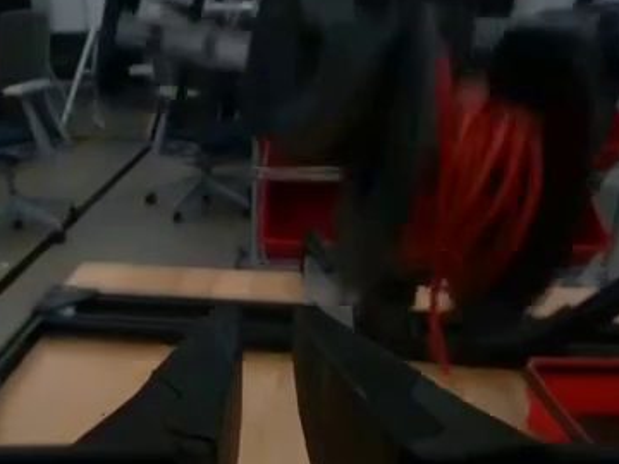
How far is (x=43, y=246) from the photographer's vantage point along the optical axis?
261.0 centimetres

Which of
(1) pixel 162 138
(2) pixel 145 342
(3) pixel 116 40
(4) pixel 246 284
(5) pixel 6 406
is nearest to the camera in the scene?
(3) pixel 116 40

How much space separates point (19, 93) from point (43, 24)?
1.423ft

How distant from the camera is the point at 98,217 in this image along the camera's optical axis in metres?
2.987

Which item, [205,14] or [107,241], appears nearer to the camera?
[205,14]

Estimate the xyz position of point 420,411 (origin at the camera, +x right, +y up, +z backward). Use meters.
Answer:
(0.013, -0.021, -0.068)

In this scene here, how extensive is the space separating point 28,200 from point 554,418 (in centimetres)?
301.7

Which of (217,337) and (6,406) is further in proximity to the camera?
(6,406)

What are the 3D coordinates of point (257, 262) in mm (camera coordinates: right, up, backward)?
(-194, -108, -1997)

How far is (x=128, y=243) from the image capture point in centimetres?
268.1

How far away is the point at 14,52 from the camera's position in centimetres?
254.2

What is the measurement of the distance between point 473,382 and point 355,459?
50.5cm

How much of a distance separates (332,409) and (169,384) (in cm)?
2.5

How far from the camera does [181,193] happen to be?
3.320 metres

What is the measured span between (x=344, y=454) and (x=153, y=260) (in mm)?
2560

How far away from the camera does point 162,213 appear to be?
10.128 feet

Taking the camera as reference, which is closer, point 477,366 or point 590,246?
point 477,366

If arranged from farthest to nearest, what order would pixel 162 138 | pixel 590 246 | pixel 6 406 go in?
pixel 162 138 → pixel 590 246 → pixel 6 406

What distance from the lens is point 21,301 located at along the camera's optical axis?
6.889ft

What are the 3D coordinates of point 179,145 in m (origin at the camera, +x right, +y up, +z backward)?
(-0.709, 0.472, -2.956)

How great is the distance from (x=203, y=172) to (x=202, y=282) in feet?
8.561

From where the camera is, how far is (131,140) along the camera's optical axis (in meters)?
4.509

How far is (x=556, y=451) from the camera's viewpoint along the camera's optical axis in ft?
0.132
